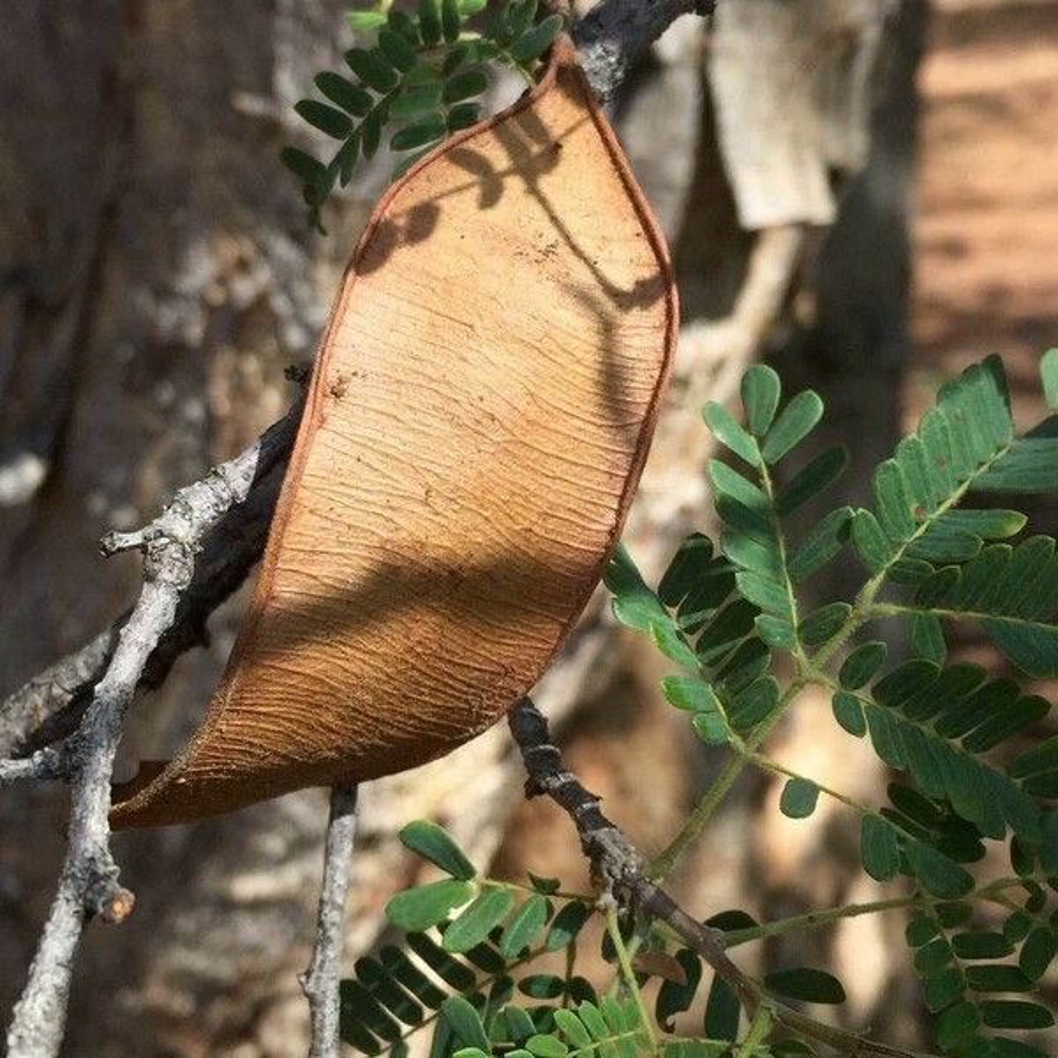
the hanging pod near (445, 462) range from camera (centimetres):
27.6
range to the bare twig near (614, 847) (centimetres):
29.5
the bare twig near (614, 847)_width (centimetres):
0.5
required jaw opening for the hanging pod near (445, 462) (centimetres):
3.6
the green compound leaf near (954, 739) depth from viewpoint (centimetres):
30.2
